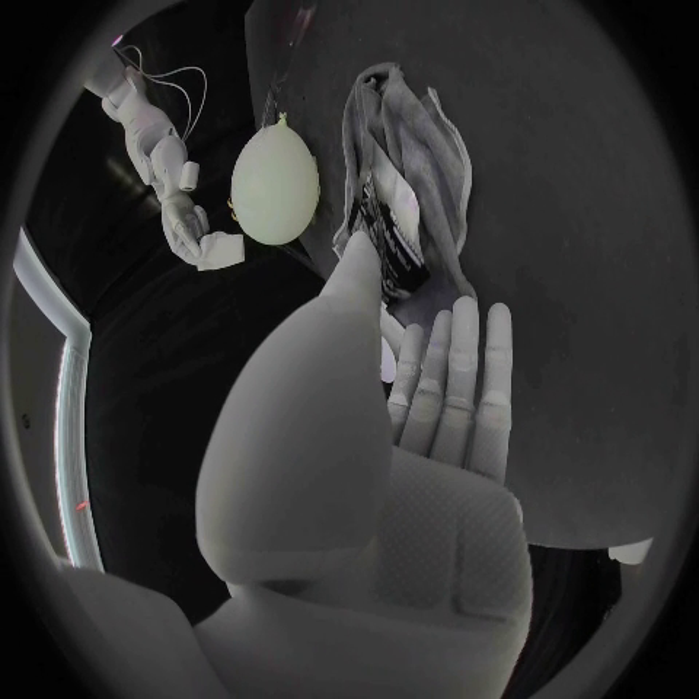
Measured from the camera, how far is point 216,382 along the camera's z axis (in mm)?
691

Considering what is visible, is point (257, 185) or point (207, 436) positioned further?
point (207, 436)

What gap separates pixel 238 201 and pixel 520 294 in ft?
1.280

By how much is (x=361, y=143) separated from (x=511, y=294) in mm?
183

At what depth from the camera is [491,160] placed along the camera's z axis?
9.3 centimetres

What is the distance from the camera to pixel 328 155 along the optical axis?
0.813 ft

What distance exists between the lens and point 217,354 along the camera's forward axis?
0.727 meters

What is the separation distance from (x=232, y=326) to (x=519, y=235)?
926 millimetres

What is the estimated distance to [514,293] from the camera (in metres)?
0.124

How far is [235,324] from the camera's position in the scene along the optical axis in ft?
2.545

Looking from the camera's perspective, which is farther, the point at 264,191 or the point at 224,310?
the point at 224,310

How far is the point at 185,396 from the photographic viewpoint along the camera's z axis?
0.654 meters

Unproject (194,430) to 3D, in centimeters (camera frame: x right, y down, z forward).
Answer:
(-62.7, 25.4, 61.8)

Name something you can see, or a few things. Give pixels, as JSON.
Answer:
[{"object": "packet", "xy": [395, 248]}]

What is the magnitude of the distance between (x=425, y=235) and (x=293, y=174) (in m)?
0.220

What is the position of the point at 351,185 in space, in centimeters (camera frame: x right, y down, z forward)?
(-0.1, -16.9, 22.1)

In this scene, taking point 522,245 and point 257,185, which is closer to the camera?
point 522,245

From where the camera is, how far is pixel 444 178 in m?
0.122
